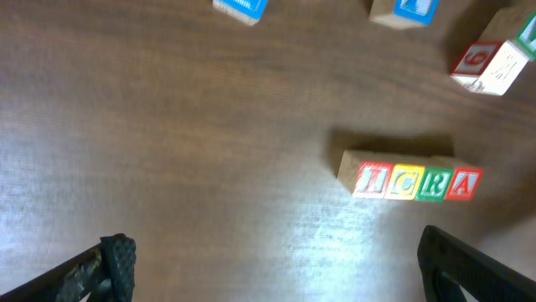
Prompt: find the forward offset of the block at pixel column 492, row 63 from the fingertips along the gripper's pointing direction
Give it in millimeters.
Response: Around 142mm

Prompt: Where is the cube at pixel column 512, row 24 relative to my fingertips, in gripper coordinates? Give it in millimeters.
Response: 187mm right; 68mm up; 156mm forward

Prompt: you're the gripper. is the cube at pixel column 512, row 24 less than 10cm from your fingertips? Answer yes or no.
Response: No

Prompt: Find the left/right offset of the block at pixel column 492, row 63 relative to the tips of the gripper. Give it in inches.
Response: 6.7in right

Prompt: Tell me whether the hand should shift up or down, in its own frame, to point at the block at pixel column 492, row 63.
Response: Up

